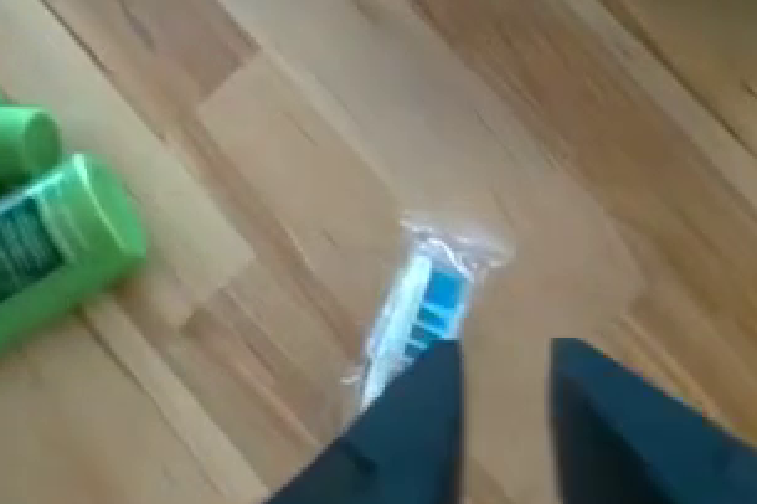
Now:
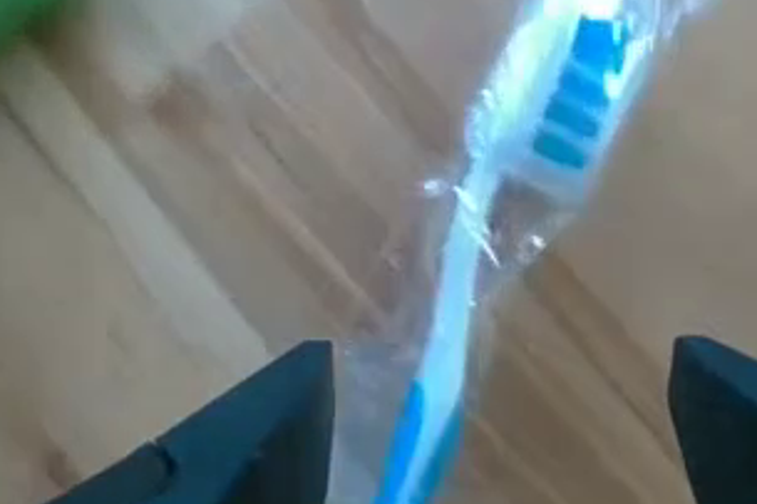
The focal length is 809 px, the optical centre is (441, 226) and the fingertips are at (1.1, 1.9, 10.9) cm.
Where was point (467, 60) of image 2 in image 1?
[370, 300]
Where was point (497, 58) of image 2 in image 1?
[385, 301]
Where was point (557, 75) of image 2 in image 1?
[417, 310]
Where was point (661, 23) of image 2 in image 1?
[477, 277]
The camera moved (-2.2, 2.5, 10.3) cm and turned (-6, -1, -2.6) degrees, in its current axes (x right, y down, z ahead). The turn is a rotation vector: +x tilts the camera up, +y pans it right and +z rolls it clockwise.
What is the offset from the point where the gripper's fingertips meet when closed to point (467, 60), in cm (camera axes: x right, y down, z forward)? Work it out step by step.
In image 1: (370, 300)
Lens distortion: small
With the camera's turn undone = (370, 300) rotated by (6, 1, 2.6) degrees = (383, 212)
Disparity in y = 212 − 60 = 152 px
Pixels from centre = 212 − 226 = -14 px
Depth = (focal length × move down − pixels from centre × move ahead) / disparity = (809 × 2.5 − (-14) × 10.3) / 152 = (2022.5 − (-144.2)) / 152 = 2166.7 / 152 = 14.3 cm
Right of the camera = (x − centre x) × depth / focal length = (467 − 441) × 14.3 / 809 = 0.5 cm
Down from the camera = (y − centre y) × depth / focal length = (60 − 226) × 14.3 / 809 = -2.9 cm
Offset = (right, down, depth) − fingertips = (0.5, -2.9, 14.3) − (1.1, 1.9, 10.9) = (-0.6, -4.8, 3.4) cm
Between the fingers? no
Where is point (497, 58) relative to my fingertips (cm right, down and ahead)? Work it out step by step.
In image 1: (385, 301)
Lens distortion: small
With the camera's turn undone = (385, 301) rotated by (6, 1, 2.6) degrees = (398, 214)
Disparity in y = 214 − 58 = 156 px
Pixels from centre = 214 − 226 = -12 px
Depth = (focal length × move down − pixels from centre × move ahead) / disparity = (809 × 2.5 − (-12) × 10.3) / 156 = (2022.5 − (-123.6)) / 156 = 2146.1 / 156 = 13.8 cm
Right of the camera = (x − centre x) × depth / focal length = (497 − 441) × 13.8 / 809 = 1.0 cm
Down from the camera = (y − centre y) × depth / focal length = (58 − 226) × 13.8 / 809 = -2.9 cm
Offset = (right, down, depth) − fingertips = (1.0, -2.9, 13.8) − (1.1, 1.9, 10.9) = (-0.1, -4.8, 2.9) cm
Between the fingers? no
